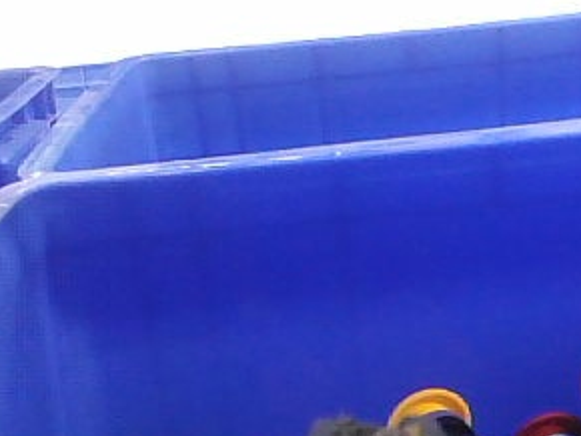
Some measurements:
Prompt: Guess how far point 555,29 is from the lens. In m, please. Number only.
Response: 0.704

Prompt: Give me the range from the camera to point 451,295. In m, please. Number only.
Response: 0.441

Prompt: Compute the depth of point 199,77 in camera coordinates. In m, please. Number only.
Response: 0.727

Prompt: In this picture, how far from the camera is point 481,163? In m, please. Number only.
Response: 0.421

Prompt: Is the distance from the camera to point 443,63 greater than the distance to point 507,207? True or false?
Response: True

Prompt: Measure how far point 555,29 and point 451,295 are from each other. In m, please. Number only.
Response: 0.335

